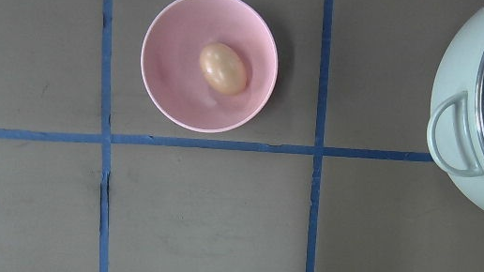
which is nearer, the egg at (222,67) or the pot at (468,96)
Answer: pot
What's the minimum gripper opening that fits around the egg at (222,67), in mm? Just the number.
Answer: 42
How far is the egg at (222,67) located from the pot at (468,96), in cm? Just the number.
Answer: 24.9
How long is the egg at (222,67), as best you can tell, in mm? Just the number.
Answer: 59
